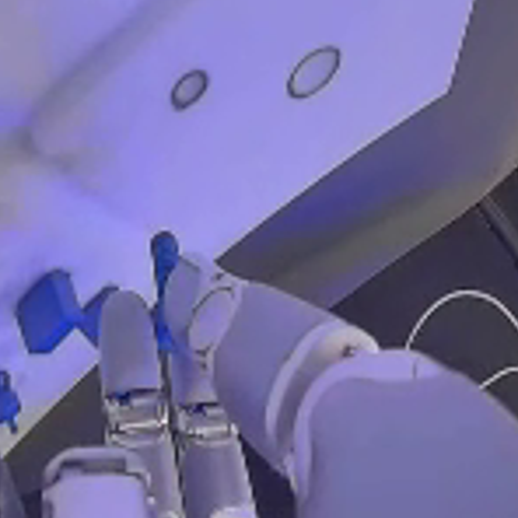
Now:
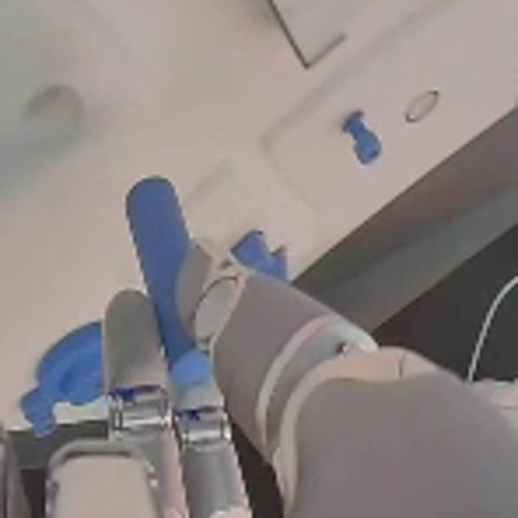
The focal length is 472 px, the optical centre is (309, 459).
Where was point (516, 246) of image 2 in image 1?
[435, 261]
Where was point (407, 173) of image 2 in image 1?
[298, 178]
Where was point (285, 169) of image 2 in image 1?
[89, 181]
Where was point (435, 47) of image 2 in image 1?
out of view
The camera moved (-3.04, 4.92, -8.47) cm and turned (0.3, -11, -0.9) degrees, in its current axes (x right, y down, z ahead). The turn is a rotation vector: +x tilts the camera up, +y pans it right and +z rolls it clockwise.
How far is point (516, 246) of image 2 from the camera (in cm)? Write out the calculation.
In image 1: (435, 261)
Lens distortion: too large to triangulate
Estimated depth ≈ 67.5 cm
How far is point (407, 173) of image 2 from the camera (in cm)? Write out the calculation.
In image 1: (298, 178)
Lens distortion: too large to triangulate
Estimated depth ≈ 30.9 cm
